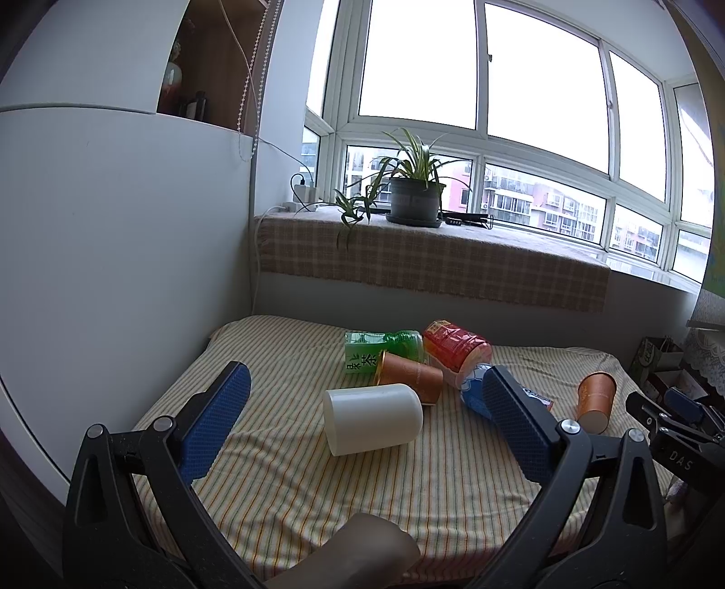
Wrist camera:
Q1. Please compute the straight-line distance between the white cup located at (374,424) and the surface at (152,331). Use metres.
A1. Roughly 0.365 m.

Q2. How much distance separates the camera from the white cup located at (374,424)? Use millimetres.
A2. I'd say 246 mm.

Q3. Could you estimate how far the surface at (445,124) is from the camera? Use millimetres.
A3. Its depth is about 1135 mm.

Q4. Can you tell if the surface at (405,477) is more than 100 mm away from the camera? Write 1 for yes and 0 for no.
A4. 1

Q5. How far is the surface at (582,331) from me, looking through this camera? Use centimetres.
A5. 58.0 cm from the camera.

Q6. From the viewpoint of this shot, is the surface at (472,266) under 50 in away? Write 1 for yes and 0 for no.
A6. 1

